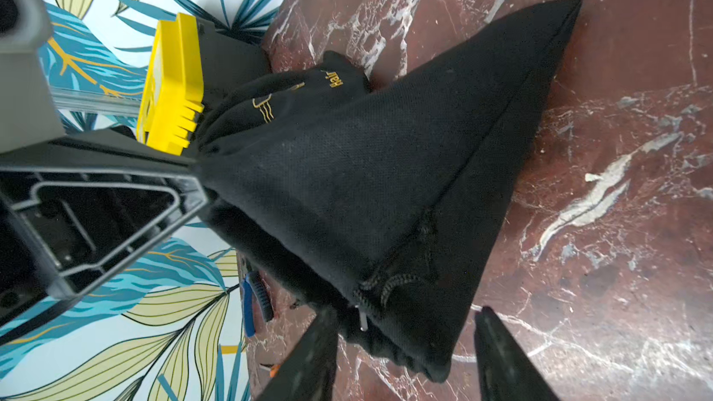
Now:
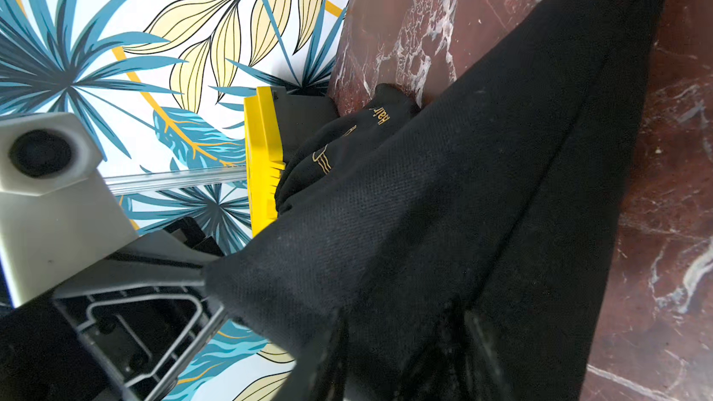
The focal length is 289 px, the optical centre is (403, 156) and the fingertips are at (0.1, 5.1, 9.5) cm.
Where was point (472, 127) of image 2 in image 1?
[443, 94]
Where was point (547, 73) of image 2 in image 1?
[492, 76]
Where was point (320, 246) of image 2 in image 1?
[317, 157]
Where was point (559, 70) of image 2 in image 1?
[499, 76]
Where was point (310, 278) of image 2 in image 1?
[305, 180]
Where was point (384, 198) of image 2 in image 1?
[375, 128]
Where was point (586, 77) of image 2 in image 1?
[514, 86]
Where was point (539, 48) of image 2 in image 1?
[489, 57]
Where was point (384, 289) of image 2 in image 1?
[363, 199]
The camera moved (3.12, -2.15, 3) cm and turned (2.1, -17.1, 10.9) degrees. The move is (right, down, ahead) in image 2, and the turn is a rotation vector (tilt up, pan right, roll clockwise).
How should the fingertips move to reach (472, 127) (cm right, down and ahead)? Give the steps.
In image 1: (443, 94)
Lens distortion: small
With the camera's turn undone = (443, 94) rotated by (-2.1, 17.1, -10.9) degrees = (523, 85)
Disparity in x = 523 - 472 = 51 px
Pixels from centre = 523 - 403 = 120 px
Depth = (focal length · move right - pixels from centre · move ahead) / disparity = (289 · 3.12 - 120 · 3) / 51 = (901.68 - 360) / 51 = 541.68 / 51 = 10.6 cm
Right of the camera = (x - centre x) · depth / focal length = (472 - 403) · 10.6 / 289 = 2.5 cm
Down from the camera = (y - centre y) · depth / focal length = (127 - 156) · 10.6 / 289 = -1.1 cm
Offset = (right, down, depth) - fingertips = (2.5, -1.1, 10.6) - (0.1, 5.1, 9.5) = (2.4, -6.2, 1.1) cm
If I closed now, would that point be between the fingertips? no
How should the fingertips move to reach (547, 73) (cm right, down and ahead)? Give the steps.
In image 1: (492, 76)
Lens distortion: small
With the camera's turn undone = (492, 76) rotated by (-2.1, 17.1, -10.9) degrees = (578, 50)
Disparity in x = 578 - 547 = 31 px
Pixels from centre = 578 - 403 = 175 px
Depth = (focal length · move right - pixels from centre · move ahead) / disparity = (289 · 3.12 - 175 · 3) / 31 = (901.68 - 525) / 31 = 376.68 / 31 = 12.2 cm
Right of the camera ≈ 6.1 cm
Down from the camera ≈ -3.3 cm
Offset = (right, down, depth) - fingertips = (6.1, -3.3, 12.2) - (0.1, 5.1, 9.5) = (6.0, -8.4, 2.7) cm
If I closed now, would that point be between the fingertips? no
